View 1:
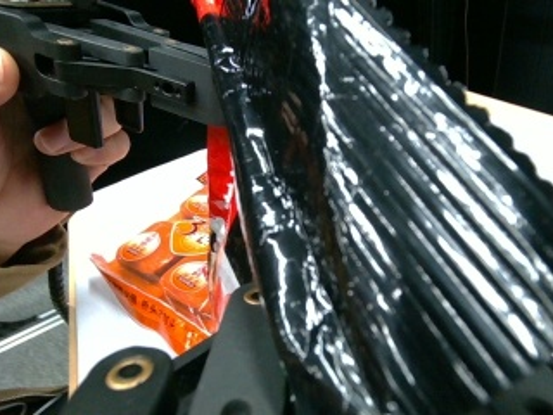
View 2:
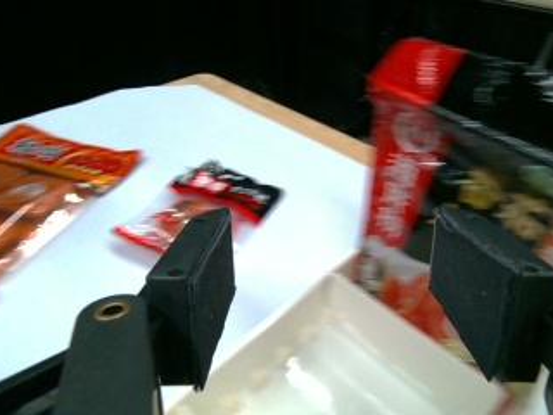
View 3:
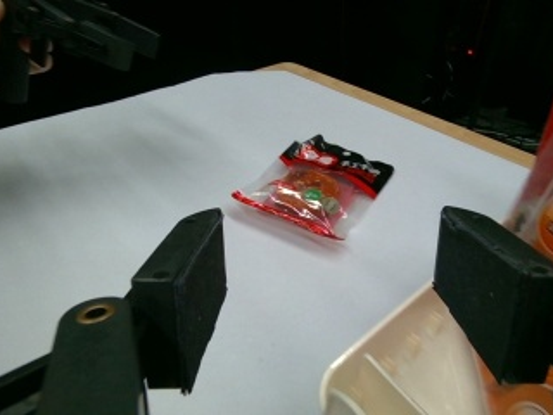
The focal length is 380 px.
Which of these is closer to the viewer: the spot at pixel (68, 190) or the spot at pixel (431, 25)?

spot at pixel (68, 190)

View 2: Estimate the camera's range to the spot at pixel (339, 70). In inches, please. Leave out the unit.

66.1

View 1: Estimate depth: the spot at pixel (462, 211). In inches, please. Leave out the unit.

2.1

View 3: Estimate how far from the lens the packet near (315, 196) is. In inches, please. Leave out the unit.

13.6

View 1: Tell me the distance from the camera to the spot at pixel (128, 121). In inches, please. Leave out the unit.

7.9

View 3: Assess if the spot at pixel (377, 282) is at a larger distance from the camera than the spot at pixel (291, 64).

No

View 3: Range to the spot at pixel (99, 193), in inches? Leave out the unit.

15.7

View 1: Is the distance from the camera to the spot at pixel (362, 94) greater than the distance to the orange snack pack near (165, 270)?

No

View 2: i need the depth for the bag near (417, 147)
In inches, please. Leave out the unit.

8.1

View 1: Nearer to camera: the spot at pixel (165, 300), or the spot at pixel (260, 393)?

spot at pixel (260, 393)

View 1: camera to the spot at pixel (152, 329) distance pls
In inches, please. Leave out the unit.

12.0

